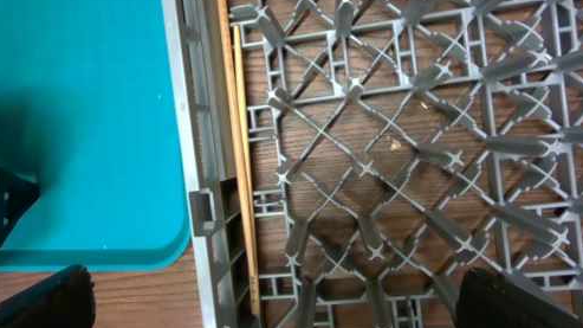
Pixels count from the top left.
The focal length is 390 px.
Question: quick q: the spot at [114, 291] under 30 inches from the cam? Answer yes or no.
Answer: yes

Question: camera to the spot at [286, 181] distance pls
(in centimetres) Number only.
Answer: 32.4

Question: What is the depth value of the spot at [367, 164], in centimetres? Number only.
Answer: 32.2

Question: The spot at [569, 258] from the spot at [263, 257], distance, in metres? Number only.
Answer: 0.240

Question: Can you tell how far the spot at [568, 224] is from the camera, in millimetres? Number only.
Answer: 304

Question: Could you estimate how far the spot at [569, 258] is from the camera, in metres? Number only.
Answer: 0.307

